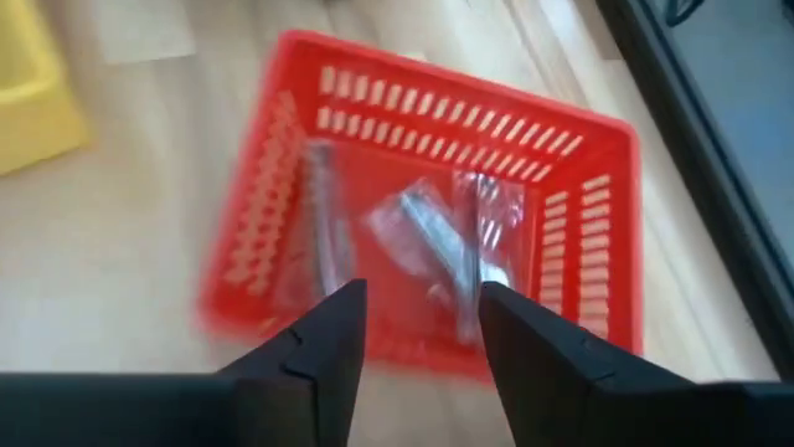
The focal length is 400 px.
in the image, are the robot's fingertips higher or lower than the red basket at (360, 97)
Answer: lower
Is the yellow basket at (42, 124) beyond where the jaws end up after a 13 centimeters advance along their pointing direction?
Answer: no
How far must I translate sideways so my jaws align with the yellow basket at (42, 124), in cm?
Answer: 13.9 centimeters left
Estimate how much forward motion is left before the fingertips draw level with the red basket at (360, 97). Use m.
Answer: 0.086 meters
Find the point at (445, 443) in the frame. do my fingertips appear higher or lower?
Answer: higher
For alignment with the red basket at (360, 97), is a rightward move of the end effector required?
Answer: no
